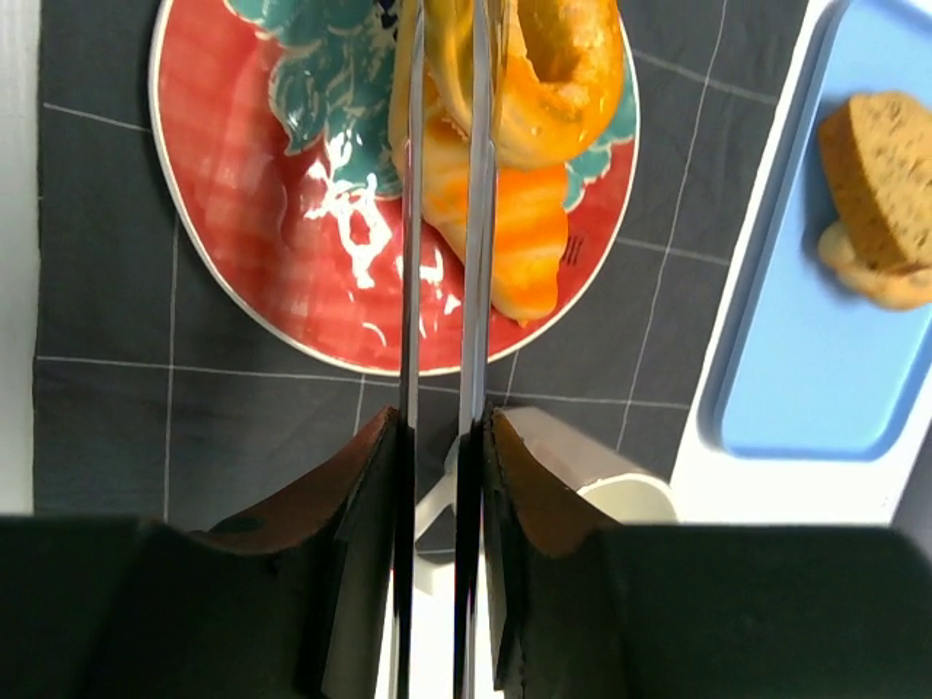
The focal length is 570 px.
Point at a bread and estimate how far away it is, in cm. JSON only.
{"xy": [875, 141], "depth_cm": 33.8}
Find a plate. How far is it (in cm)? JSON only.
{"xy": [270, 91], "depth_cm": 23.0}
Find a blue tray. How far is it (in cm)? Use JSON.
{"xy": [826, 370], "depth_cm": 42.6}
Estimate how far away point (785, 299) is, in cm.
38.8
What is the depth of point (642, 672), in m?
0.03
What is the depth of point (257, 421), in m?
0.27
